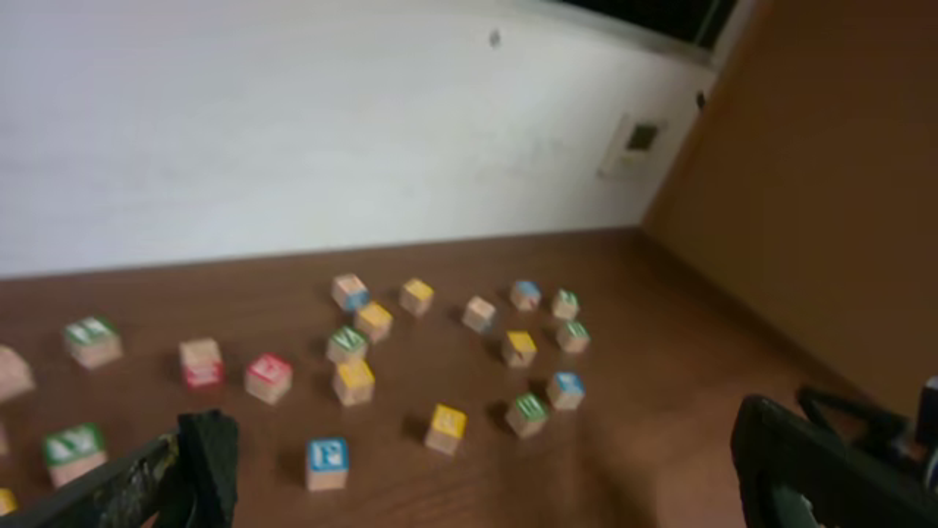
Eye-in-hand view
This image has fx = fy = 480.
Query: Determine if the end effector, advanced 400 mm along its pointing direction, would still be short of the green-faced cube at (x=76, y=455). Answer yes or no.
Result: no
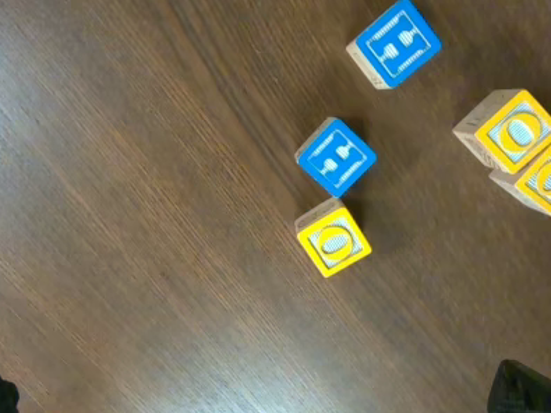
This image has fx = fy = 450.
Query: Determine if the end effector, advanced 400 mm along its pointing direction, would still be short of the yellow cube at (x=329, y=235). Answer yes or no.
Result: no
